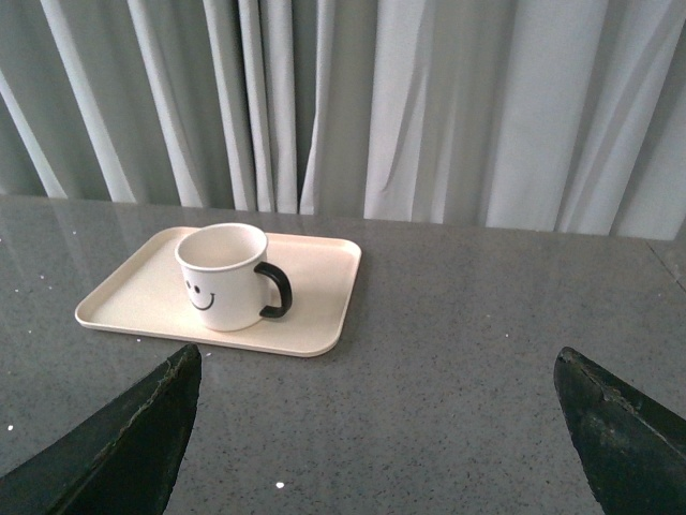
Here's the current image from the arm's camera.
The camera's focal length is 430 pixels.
fingertips to the mug along approach axis (centimetres):
28.1
TCP lateral offset to the mug (centimetres):
left by 12.8
